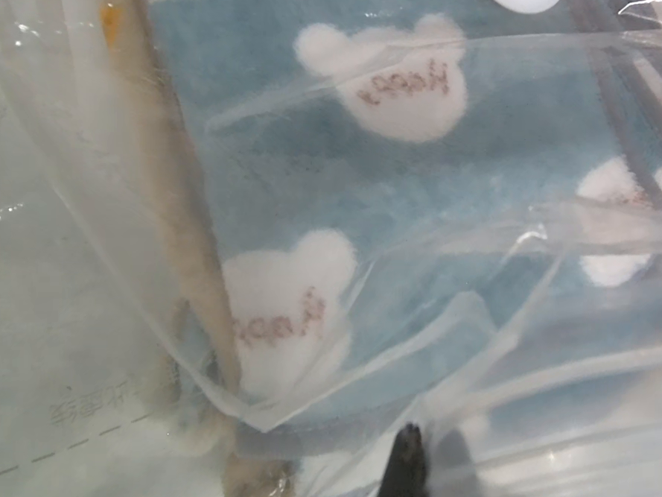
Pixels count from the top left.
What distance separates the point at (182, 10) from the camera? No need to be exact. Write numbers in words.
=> sixteen centimetres
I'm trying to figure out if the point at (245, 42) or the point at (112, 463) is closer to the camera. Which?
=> the point at (245, 42)
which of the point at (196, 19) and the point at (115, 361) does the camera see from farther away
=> the point at (115, 361)
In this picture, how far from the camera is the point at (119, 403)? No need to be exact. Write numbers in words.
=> twenty-three centimetres
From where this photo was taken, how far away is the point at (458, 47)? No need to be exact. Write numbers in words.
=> fourteen centimetres
